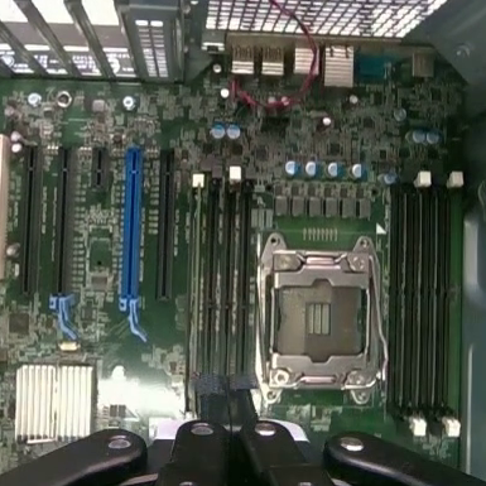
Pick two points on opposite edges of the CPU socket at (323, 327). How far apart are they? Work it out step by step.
True span ≈ 8.3 cm
Endpoints: (323, 251), (323, 388)
Apparent span = 388 − 251 = 137 px
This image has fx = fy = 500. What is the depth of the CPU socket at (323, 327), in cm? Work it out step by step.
Distance = focal length × true span / apparent span = 500 × 8.3 / 137 = 30.3 cm
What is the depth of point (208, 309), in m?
0.302
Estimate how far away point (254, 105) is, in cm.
31.2
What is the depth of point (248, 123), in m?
0.312
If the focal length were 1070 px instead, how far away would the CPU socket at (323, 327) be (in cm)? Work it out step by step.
Distance = focal length × true span / apparent span = 1070 × 8.3 / 137 = 64.8 cm
